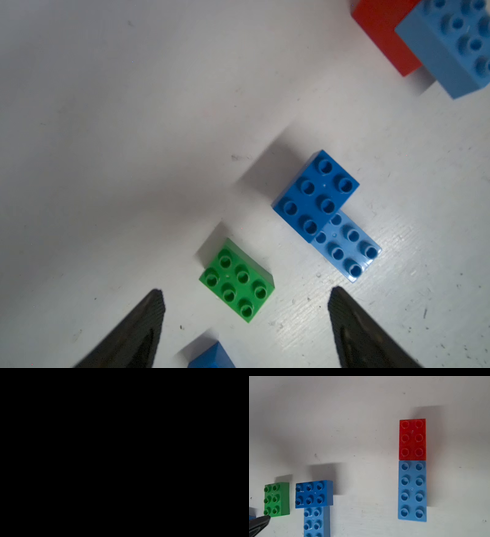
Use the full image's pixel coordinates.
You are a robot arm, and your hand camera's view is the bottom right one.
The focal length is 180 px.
What distance is the long light blue brick at x=411, y=491 from the camera at? Use mm.
208

width of the long light blue brick at x=411, y=491? Use mm.
31

Tell me the distance from the viewpoint to the red brick at x=411, y=439. Use mm.
221

